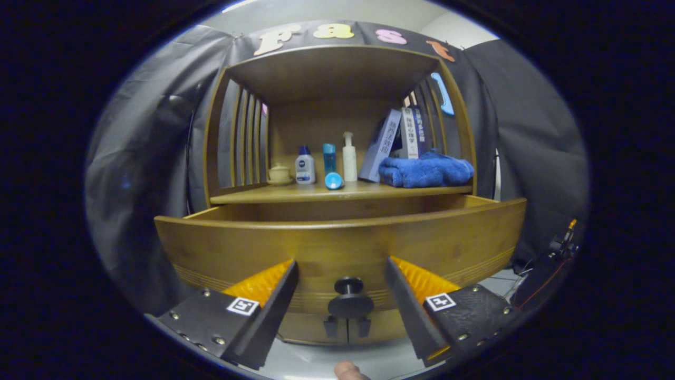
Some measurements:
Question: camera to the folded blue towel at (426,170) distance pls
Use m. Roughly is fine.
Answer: 0.27m

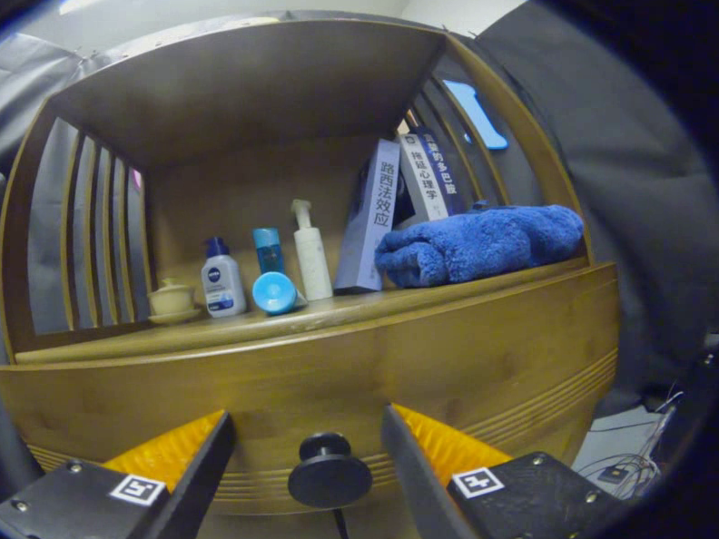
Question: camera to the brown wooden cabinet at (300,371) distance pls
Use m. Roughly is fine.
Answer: 0.14m

